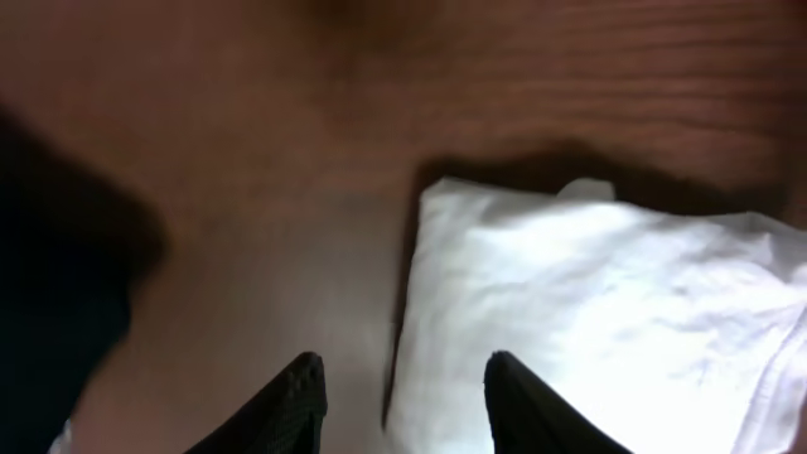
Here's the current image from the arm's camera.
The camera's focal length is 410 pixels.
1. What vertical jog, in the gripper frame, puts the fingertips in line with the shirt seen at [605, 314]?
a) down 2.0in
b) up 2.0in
a)
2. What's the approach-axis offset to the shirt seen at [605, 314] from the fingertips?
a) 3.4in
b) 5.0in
a)
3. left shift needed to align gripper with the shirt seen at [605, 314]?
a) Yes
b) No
b)
